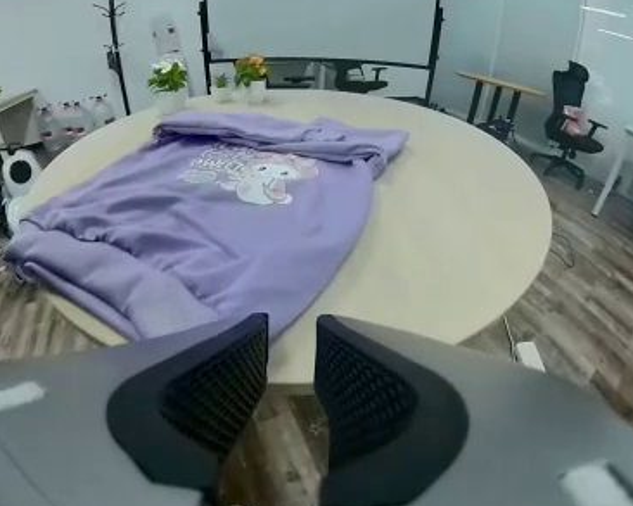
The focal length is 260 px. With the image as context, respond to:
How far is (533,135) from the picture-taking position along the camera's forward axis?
2.60m

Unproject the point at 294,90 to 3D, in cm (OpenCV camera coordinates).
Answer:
(-7.3, -57.9, 81.5)

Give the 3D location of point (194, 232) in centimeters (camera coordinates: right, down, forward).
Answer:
(-11.4, -1.6, 23.1)

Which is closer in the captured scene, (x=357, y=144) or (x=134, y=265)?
(x=134, y=265)

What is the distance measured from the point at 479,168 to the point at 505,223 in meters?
0.16

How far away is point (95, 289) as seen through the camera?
6.61 inches

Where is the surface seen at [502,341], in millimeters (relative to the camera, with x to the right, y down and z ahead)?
(749, 388, 973)

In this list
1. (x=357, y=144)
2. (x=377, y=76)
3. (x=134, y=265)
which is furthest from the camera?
(x=377, y=76)

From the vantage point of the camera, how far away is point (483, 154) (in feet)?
1.43

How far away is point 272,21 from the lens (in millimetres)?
930

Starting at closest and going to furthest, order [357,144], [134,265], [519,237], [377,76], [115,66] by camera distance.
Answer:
[134,265] < [519,237] < [357,144] < [115,66] < [377,76]

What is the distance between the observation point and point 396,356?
0.271 ft

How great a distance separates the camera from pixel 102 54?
170.2 centimetres

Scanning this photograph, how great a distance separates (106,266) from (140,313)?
6.0 cm

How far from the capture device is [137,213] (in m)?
0.24

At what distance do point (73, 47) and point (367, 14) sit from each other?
9.960 ft

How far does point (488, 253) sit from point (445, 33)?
4.64 meters

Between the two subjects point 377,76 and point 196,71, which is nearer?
point 196,71

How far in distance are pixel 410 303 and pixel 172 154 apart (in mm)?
386

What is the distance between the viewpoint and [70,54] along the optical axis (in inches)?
60.15

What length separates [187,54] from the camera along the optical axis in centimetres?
213.9

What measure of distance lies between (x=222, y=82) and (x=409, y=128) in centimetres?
55.7

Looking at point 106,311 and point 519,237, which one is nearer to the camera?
point 106,311
